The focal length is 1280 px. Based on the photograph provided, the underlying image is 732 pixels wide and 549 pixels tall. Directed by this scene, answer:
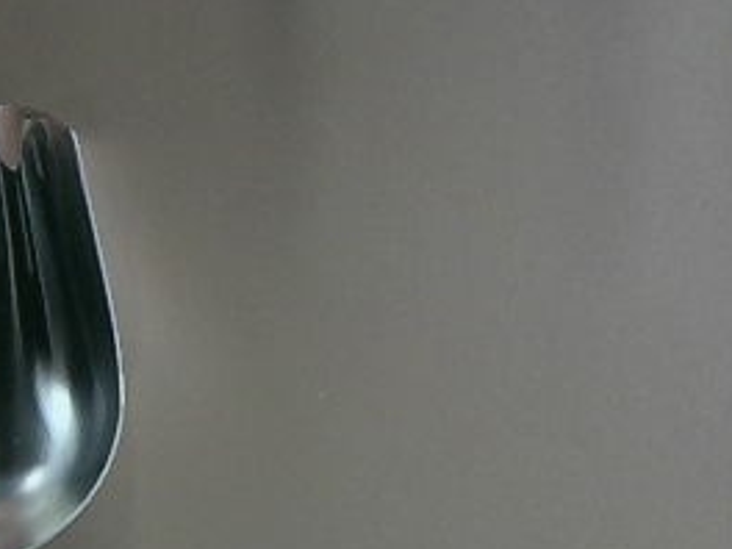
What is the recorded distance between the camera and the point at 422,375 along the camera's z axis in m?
0.432

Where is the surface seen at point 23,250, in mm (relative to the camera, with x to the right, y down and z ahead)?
(-106, -7, 410)

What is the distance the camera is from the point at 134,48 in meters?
0.432

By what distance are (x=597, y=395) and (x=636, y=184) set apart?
74 mm

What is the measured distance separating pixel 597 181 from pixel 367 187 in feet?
0.259

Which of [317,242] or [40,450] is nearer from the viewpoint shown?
[40,450]

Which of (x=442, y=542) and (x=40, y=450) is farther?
(x=442, y=542)

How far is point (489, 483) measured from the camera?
43.1 centimetres

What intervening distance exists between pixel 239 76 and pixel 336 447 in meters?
0.128

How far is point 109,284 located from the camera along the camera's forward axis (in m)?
0.428

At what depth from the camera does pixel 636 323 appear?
437mm

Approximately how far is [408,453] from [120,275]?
112mm

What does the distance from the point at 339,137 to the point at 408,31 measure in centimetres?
4.3

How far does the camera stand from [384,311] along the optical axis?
43.2 centimetres

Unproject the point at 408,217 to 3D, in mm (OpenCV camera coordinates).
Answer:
(15, -19, 435)

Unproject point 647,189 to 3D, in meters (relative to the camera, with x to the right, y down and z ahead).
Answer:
(0.097, -0.029, 0.440)

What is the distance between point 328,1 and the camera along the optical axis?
0.437m

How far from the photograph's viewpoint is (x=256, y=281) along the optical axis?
43.1 centimetres

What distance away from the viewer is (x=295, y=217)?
432mm

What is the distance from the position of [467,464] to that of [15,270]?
0.522ft
